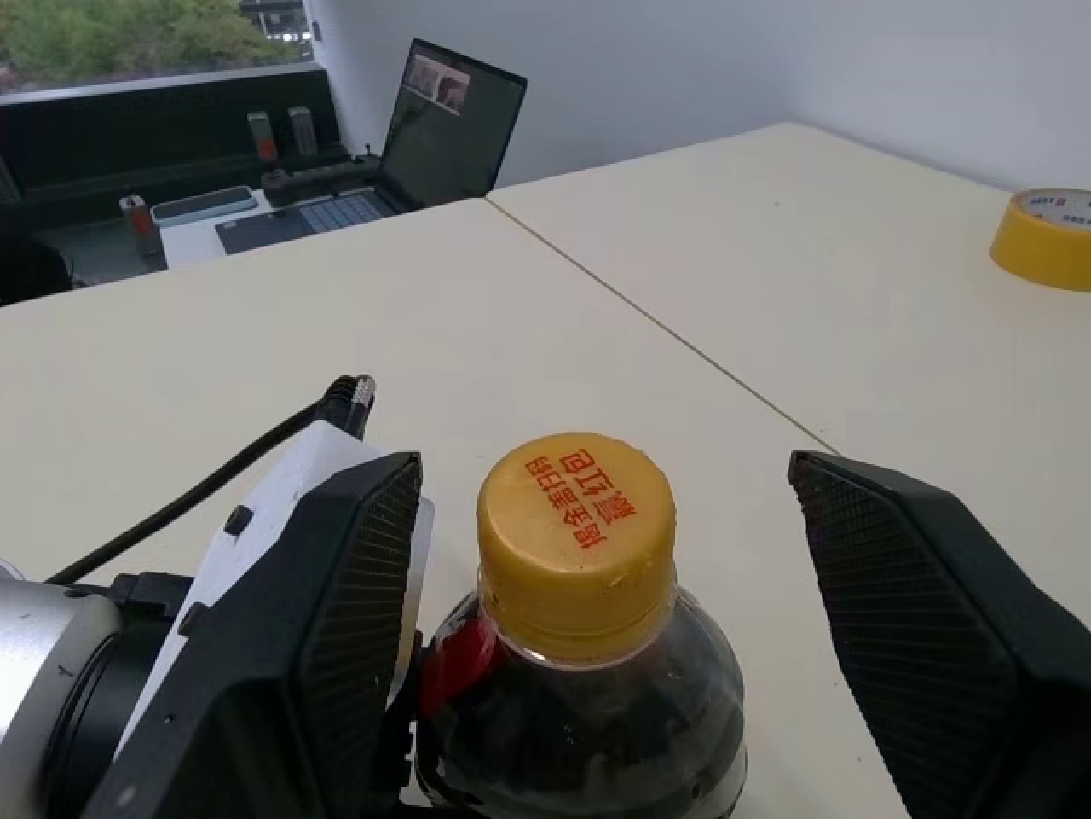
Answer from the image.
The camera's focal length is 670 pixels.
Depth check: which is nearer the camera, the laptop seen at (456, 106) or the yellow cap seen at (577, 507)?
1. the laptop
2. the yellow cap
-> 2. the yellow cap
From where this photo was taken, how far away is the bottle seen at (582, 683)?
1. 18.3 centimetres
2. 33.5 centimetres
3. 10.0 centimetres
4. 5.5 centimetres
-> 3. 10.0 centimetres
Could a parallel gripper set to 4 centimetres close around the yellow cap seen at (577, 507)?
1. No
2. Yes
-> 2. Yes
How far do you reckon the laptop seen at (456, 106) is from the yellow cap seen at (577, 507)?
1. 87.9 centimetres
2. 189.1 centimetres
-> 1. 87.9 centimetres
